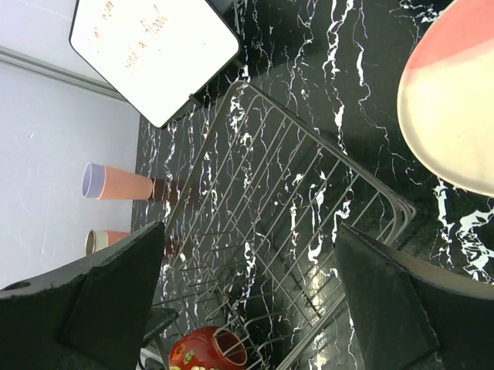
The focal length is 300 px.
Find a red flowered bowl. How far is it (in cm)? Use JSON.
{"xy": [211, 347], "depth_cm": 39.8}
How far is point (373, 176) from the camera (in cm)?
34.7
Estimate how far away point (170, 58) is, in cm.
61.5
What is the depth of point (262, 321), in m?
0.450
